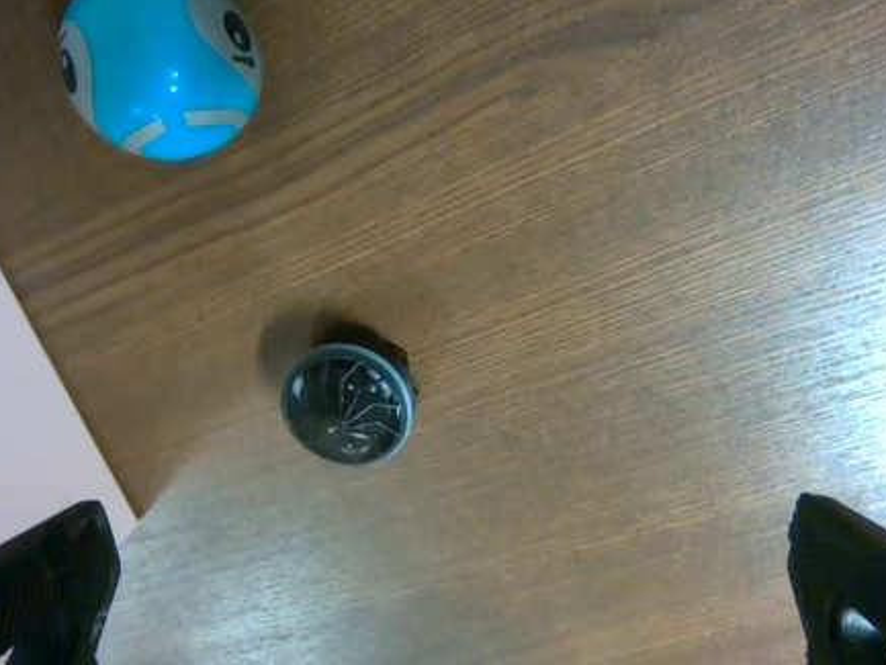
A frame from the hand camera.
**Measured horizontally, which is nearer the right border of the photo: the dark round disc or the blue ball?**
the dark round disc

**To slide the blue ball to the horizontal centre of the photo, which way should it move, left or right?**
right

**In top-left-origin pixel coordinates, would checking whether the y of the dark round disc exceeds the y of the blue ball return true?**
yes

